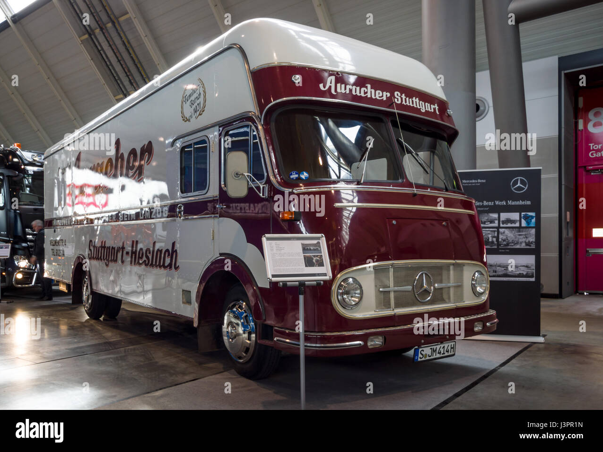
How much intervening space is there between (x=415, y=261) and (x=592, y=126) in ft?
33.2

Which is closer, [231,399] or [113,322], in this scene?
[231,399]

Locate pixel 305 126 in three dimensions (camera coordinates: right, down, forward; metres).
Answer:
(0.03, -0.84, 4.28)

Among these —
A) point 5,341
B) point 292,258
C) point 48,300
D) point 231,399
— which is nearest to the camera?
point 292,258

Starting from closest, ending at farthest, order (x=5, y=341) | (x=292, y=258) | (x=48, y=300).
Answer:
(x=292, y=258), (x=5, y=341), (x=48, y=300)

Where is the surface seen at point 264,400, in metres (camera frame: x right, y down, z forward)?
(-0.31, 1.48, 4.29)

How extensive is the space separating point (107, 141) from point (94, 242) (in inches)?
62.8

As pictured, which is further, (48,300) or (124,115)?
(48,300)

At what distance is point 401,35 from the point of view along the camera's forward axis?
12299 millimetres

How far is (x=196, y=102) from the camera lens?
534 centimetres

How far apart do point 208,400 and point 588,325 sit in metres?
6.47

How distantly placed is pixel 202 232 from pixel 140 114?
231cm

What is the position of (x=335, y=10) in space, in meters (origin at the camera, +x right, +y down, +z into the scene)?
(0.83, -5.32, 12.50)

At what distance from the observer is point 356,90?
449 cm

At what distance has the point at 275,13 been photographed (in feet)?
43.1

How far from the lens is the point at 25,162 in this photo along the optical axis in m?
12.4

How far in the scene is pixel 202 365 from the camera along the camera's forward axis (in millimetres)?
5511

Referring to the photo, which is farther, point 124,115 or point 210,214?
point 124,115

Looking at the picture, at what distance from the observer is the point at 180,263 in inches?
218

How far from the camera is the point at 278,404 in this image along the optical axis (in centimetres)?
419

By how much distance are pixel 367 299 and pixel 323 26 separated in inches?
406

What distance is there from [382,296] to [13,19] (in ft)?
63.4

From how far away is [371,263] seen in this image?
4045mm
